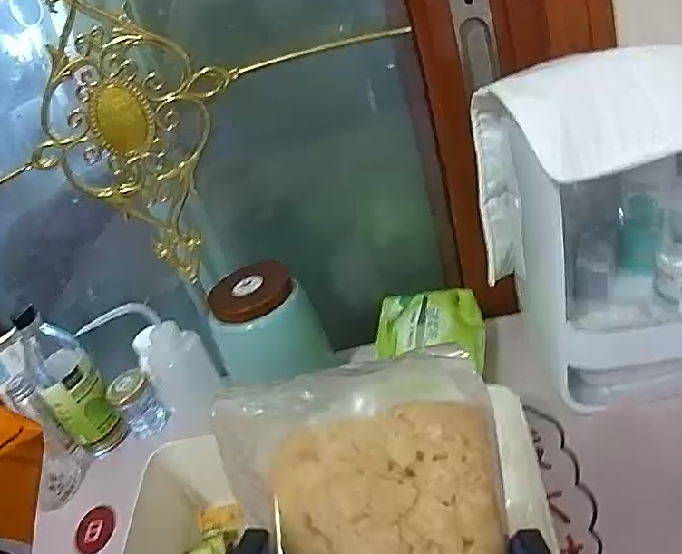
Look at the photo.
The range from the camera to the spot at (143,279) is sixty-three centimetres.
Depth-wise, the spot at (348,70) exceeds the spot at (251,444) by thirty-nine centimetres.
The spot at (306,349) appears at a camera distance of fifty-four centimetres.
The distance of the spot at (495,296) from the spot at (348,70) is about thirty centimetres.
